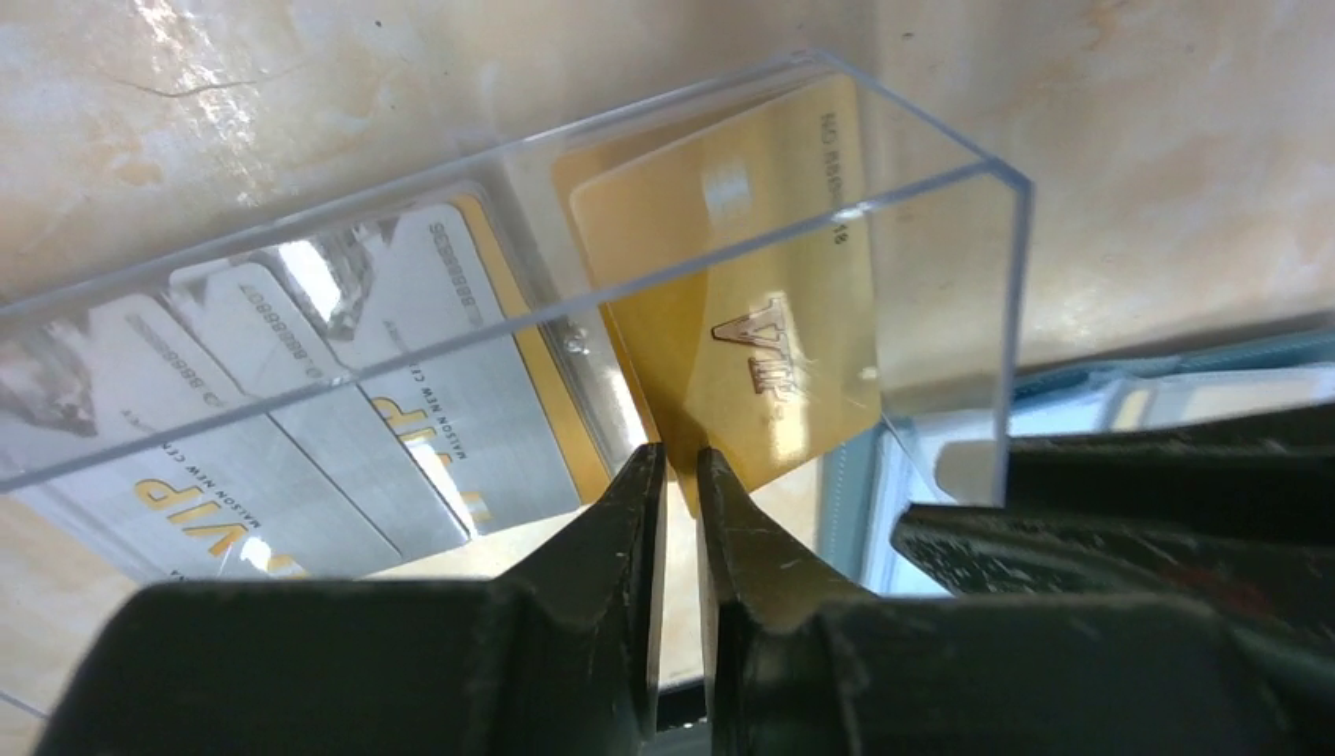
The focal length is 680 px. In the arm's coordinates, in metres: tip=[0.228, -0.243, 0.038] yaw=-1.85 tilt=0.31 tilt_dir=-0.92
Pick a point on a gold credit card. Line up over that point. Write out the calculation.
Gold credit card: pixel (748, 337)
Going straight down, the gripper lands at: (677, 461)
Error right in the image ≈ 0.016 m
Error up in the image ≈ 0.028 m
Image right, in the arm's axes = (cos(yaw), sin(yaw)) = (cos(-1.85), sin(-1.85)) = (-0.276, -0.961)
Image up, in the arm's axes = (-sin(yaw), cos(yaw)) = (0.961, -0.276)
Move = error right × image right + error up × image up = 0.016 × (-0.276, -0.961) + 0.028 × (0.961, -0.276) = (0.022, -0.023) m
Goal = tip + move = (0.228, -0.243) + (0.022, -0.023) = (0.250, -0.266) m
Distance to move = √(0.022² + (-0.023)²) = 0.032 m
Lined up before moving (within 0.02 m)? 0.032 ≥ 0.02, so no
